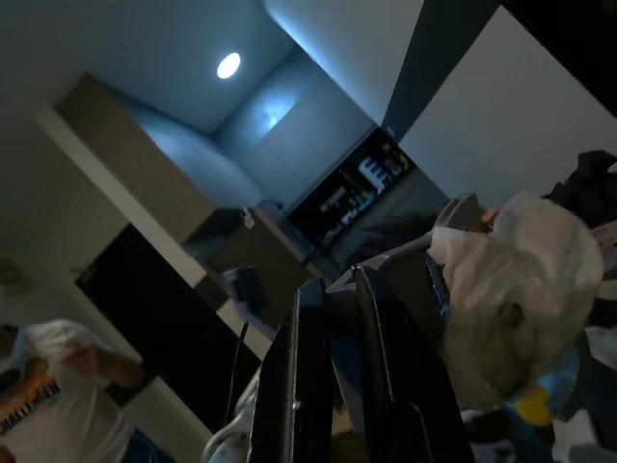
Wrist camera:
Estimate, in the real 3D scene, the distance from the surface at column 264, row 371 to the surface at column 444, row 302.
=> 6.3 cm
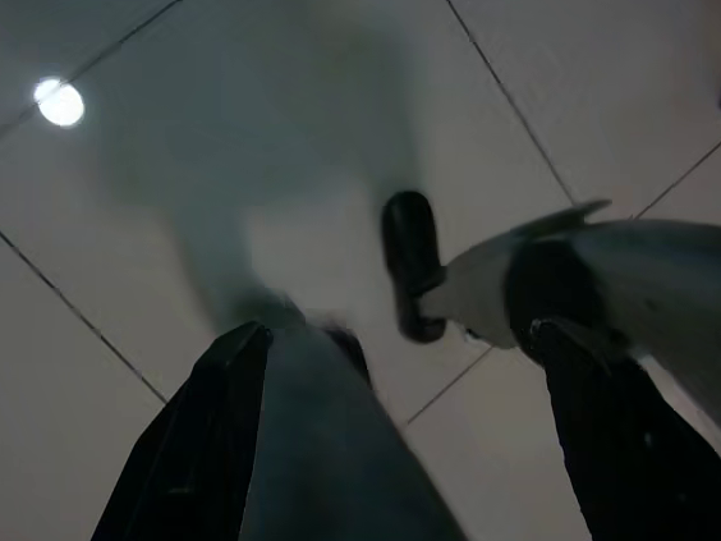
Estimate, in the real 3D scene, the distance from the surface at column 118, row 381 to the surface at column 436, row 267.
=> 38.5 cm
